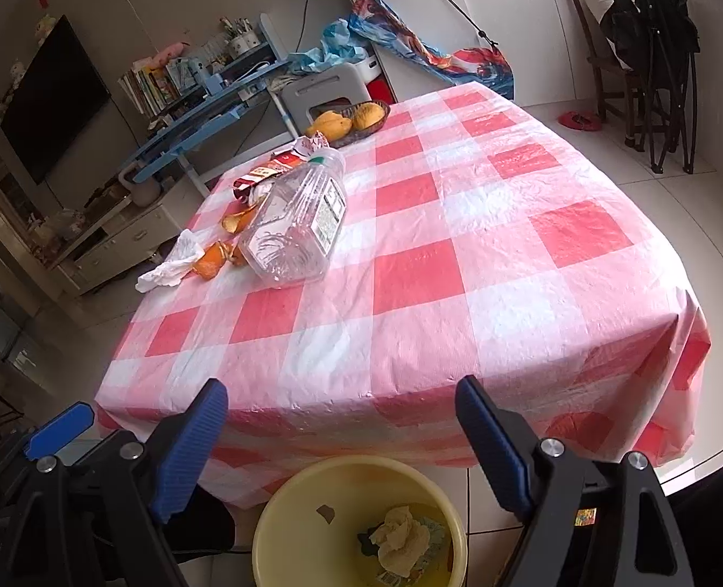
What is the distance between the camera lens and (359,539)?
412 mm

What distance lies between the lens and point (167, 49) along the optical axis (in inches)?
41.22

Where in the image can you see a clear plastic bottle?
(299,220)

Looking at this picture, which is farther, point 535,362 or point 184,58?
point 184,58

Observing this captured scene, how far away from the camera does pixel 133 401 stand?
0.220 m

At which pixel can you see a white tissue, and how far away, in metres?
(167, 268), 0.307 metres

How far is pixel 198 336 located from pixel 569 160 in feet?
1.129

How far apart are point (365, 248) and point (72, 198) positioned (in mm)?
2646

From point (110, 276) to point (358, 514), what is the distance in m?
2.175

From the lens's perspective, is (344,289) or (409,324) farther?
(344,289)

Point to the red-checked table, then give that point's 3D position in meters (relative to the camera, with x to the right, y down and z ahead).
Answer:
[449,284], at (0.052, -0.005, 0.189)

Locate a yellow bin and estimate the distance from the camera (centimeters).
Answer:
[287,543], 29.6 centimeters

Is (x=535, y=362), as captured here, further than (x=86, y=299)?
No

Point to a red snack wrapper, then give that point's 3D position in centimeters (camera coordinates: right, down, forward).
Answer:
[276,165], at (-10.3, -15.7, 37.6)

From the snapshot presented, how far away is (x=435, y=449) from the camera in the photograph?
26.9cm

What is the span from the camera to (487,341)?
15.4 centimetres

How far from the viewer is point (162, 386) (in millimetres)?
219

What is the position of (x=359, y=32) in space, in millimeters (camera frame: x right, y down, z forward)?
(11, -923, 900)

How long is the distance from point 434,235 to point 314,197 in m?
0.093

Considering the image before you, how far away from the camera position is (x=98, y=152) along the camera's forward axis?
145.1 centimetres

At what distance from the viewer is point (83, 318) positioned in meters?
1.682

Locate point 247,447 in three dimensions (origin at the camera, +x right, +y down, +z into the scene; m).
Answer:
(-0.108, 0.150, 0.283)
